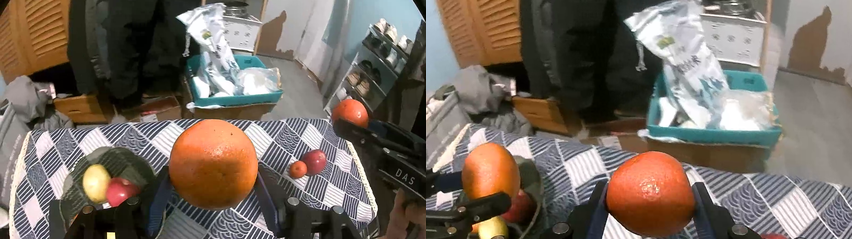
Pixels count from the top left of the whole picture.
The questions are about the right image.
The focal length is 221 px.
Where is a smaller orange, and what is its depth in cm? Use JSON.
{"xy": [651, 193], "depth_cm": 9.5}
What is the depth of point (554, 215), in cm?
34.9
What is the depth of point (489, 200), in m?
0.131
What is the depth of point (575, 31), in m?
0.505
